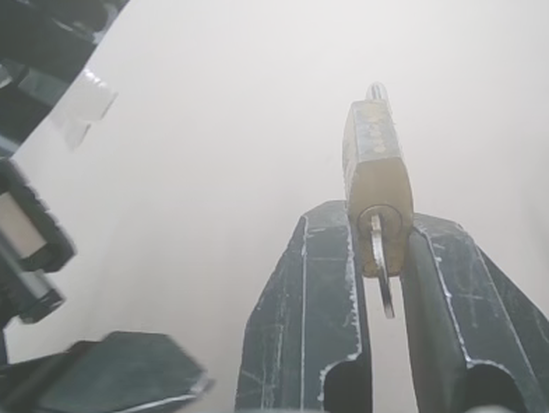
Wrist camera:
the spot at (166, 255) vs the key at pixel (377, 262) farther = The spot at (166, 255).
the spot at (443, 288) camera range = 70 mm.
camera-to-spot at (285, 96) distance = 290 mm.
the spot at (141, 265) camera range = 301 mm.
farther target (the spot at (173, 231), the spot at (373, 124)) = The spot at (173, 231).
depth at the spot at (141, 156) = 370 mm.
